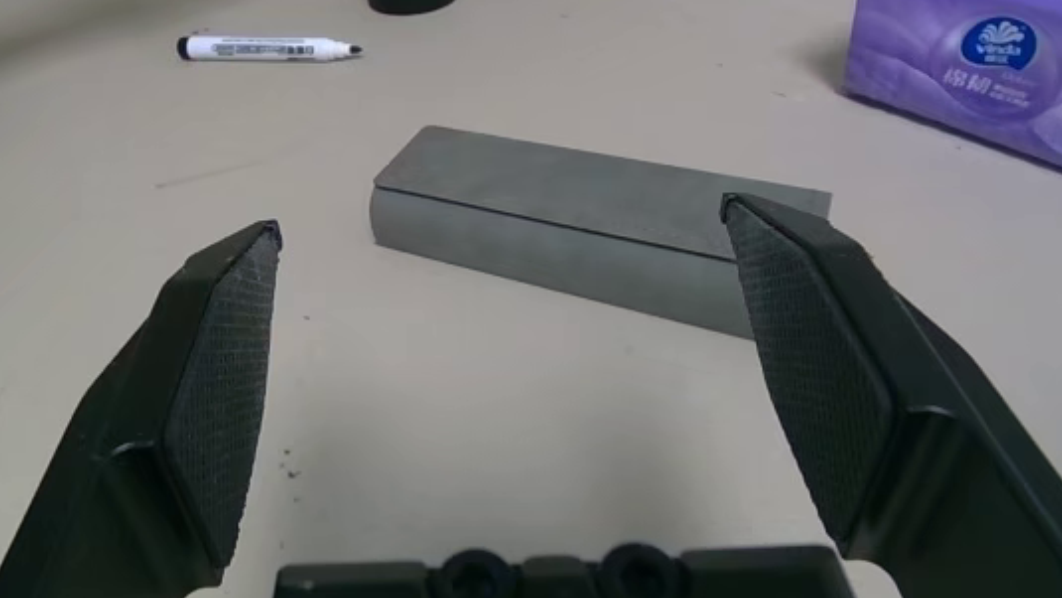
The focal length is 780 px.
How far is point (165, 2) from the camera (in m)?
0.566
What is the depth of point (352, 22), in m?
0.503
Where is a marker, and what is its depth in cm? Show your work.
Location: (199, 46)
Edges: (177, 47), (358, 47)
Size in pixels = 358 - 177 = 181 px
True size ≈ 11.3 cm
Depth = focal length * true size / size in pixels = 780 * 11.3 / 181 = 48.7 cm
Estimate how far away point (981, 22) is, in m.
0.303
